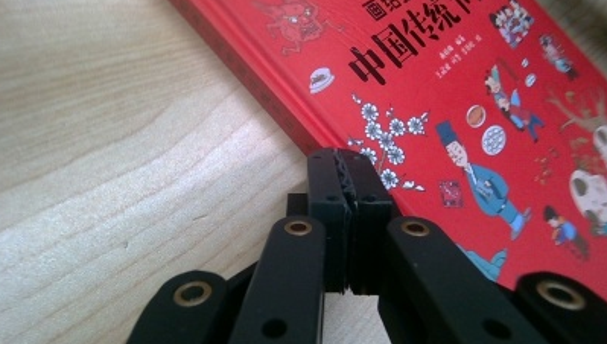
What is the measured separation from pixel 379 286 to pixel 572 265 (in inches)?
3.53

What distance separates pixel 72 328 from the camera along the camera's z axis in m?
0.078

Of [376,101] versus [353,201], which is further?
[376,101]

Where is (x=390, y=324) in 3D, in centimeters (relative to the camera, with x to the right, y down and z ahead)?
(1.9, 3.4, 7.3)

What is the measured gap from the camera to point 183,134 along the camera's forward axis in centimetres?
10.2

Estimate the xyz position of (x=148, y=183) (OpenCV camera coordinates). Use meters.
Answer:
(-0.045, 0.003, 0.094)

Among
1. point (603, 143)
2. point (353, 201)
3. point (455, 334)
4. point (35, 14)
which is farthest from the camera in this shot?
point (603, 143)

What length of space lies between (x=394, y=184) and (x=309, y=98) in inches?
1.58

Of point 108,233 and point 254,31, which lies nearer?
point 108,233

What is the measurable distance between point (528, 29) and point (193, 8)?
0.556 feet

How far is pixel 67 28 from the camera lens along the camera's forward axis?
0.100 meters

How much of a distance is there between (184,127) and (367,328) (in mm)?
85

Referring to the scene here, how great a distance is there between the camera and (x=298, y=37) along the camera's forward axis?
0.385 ft

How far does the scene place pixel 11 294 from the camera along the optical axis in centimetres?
7.6

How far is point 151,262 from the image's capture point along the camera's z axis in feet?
0.289

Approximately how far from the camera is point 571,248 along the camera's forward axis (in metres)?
0.122

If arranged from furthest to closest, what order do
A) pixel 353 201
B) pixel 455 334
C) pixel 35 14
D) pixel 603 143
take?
pixel 603 143, pixel 35 14, pixel 353 201, pixel 455 334

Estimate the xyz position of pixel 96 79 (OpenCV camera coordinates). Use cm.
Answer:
(-6.2, -2.8, 9.9)

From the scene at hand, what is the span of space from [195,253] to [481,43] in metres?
0.154

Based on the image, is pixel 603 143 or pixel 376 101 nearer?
pixel 376 101

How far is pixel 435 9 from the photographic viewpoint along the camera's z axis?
15.0 centimetres

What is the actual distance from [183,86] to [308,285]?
8.1 centimetres

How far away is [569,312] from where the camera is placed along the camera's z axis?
2.03 inches
